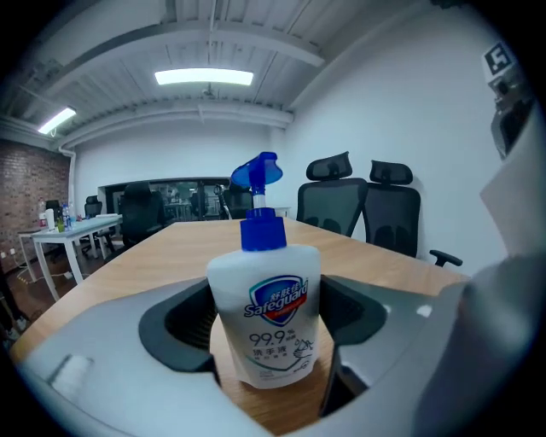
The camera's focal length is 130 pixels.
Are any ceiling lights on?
Yes, they are on.
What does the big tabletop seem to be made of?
Light-coloured wood
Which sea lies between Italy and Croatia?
The Adriatic Sea lies between Italy and Croatia.
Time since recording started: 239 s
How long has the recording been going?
The recording has been going for 239 seconds.
I'm wondering how far the point at (303, 269) is from the bottle located at (265, 317).
~0.033 m
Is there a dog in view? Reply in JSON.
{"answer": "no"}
